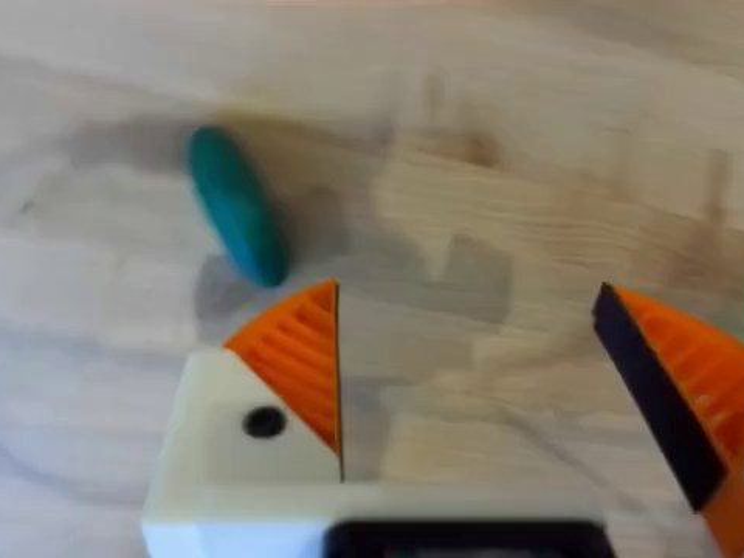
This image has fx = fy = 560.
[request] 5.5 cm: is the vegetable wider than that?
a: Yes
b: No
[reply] b: No
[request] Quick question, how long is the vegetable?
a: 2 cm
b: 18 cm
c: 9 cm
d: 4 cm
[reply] c: 9 cm
